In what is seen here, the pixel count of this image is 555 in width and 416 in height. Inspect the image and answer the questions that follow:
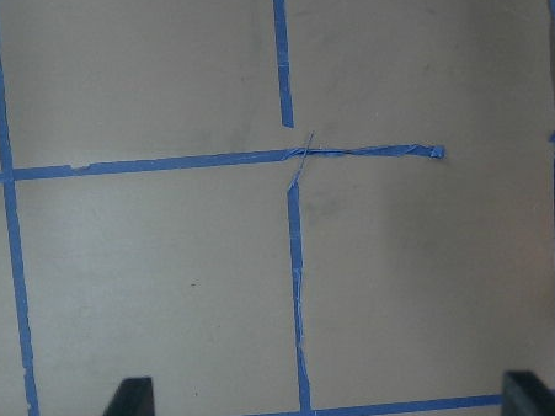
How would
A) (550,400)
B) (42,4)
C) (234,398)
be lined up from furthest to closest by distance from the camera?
(234,398)
(42,4)
(550,400)

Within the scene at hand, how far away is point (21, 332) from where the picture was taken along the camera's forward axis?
51.1cm

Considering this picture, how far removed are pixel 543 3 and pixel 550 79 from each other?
6.6 cm

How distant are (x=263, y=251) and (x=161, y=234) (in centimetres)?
9.1

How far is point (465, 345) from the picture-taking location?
52.2cm

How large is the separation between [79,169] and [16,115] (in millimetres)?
69

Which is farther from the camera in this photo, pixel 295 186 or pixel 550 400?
pixel 295 186

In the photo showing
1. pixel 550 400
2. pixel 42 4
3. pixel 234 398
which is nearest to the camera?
pixel 550 400

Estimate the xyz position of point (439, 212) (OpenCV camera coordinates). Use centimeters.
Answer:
(14.4, 0.4, 50.5)

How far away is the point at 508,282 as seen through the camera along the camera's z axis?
0.52m

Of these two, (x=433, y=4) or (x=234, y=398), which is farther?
(x=234, y=398)

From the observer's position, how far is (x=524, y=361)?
1.726 feet

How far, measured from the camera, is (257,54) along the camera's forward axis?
483 mm

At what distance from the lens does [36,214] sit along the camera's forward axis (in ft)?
1.63

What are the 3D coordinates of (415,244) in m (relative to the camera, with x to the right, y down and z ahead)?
(0.122, 0.032, 0.509)

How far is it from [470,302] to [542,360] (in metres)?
0.09

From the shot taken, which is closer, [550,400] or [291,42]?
[550,400]

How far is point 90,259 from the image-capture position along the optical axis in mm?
503

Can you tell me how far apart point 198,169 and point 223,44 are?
0.11 m

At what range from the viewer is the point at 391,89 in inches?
19.28

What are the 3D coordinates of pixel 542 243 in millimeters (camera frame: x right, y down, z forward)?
(237, 31, 511)

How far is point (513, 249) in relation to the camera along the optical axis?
0.51 meters

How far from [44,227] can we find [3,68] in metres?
0.14
